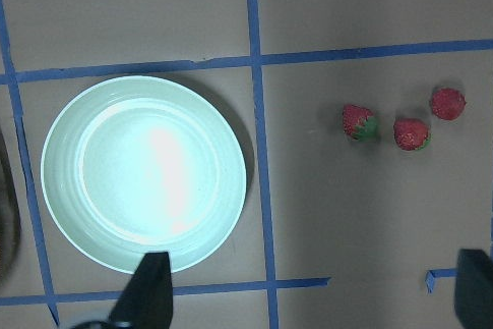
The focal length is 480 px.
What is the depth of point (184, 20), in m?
0.452
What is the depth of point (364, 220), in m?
0.498
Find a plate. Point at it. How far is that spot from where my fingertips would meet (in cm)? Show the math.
Where the fingertips would meet: pixel (312, 263), depth ≈ 15.9 cm
Plate: pixel (142, 167), depth ≈ 47.8 cm
Ahead = object depth − fingertip depth = 47.8 − 15.9 = 31.9 cm
Right of the fingertips ≈ -14.7 cm
Down from the fingertips ≈ -1.9 cm
Total distance = √(ahead² + right² + down²) = √(31.9² + (-14.7)² + (-1.9)²) = 35.2 cm
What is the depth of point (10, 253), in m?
0.502
